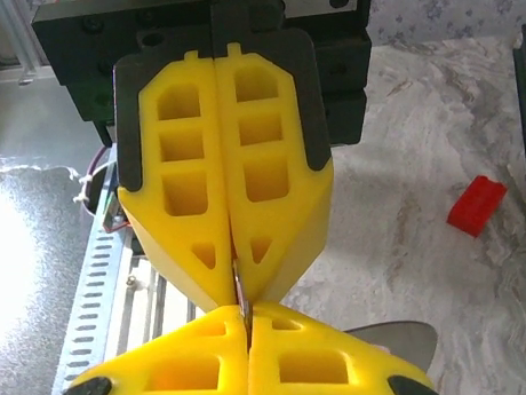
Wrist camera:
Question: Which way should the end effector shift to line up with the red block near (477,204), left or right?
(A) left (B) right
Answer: B

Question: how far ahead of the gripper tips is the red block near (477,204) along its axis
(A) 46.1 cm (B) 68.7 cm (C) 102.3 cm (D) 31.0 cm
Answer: D

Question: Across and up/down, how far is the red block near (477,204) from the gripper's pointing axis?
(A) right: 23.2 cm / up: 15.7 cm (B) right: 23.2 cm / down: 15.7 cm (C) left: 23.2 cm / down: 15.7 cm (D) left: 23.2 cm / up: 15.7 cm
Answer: B

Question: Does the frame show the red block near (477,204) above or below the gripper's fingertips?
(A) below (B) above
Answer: B

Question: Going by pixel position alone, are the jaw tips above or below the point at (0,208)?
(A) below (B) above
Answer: A

